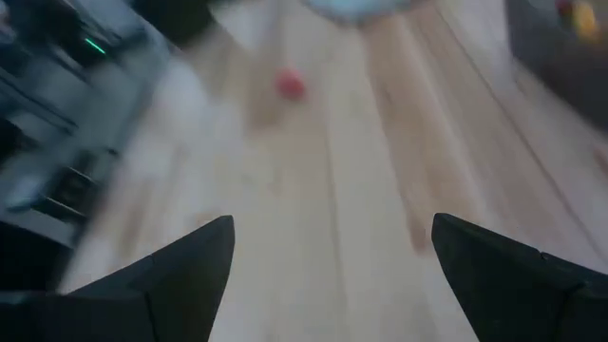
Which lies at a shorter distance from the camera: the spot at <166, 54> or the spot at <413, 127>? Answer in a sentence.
Between the spot at <413, 127> and the spot at <166, 54>, the nearer to the camera turns out to be the spot at <413, 127>.
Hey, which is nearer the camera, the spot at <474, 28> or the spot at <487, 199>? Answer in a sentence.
Comparing the spot at <474, 28> and the spot at <487, 199>, the smaller distance from the camera belongs to the spot at <487, 199>.
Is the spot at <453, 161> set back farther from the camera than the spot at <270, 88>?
No
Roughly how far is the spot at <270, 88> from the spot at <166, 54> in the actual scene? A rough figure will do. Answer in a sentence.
The actual distance between the spot at <270, 88> and the spot at <166, 54> is close to 0.32 meters.
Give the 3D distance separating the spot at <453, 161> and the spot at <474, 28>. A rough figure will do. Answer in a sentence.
The direct distance between the spot at <453, 161> and the spot at <474, 28> works out to 0.14 meters.
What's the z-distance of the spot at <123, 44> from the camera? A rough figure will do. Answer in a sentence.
From the lens, the spot at <123, 44> is about 0.67 meters away.
